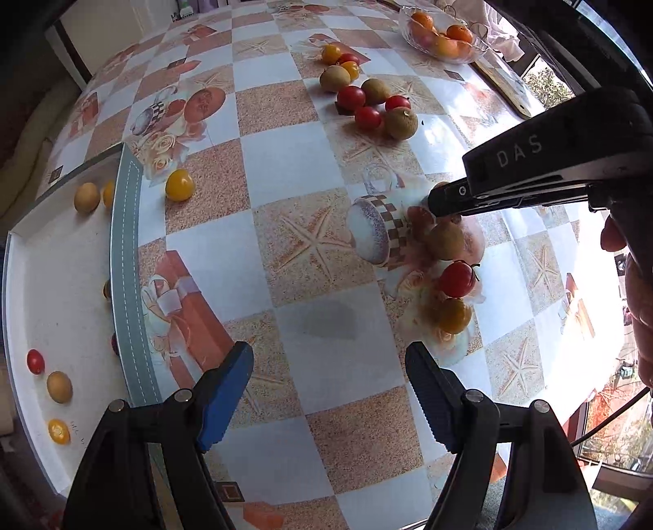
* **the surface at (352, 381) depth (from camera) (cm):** 13.9
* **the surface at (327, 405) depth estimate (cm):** 13.5
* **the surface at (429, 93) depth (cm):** 19.0
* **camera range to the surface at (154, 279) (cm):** 13.9
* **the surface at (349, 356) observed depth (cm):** 14.1
